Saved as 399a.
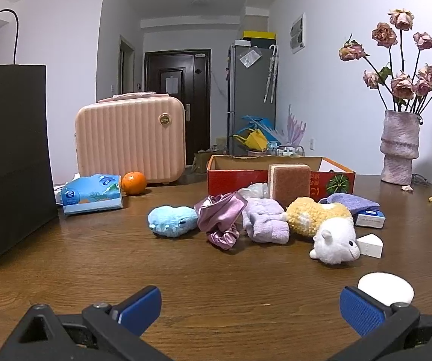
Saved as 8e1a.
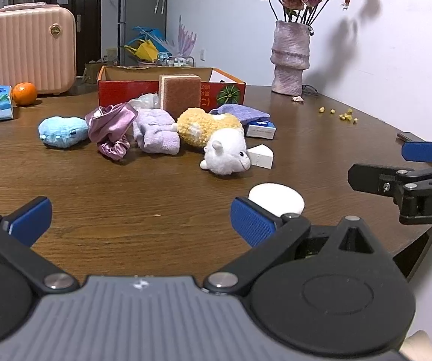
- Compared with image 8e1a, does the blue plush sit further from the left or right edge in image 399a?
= left
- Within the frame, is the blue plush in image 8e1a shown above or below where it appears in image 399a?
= above
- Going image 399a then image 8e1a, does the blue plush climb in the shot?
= yes
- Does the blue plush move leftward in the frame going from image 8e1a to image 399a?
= no
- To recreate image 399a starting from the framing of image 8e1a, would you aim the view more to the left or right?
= left
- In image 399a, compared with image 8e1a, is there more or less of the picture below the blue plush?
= less
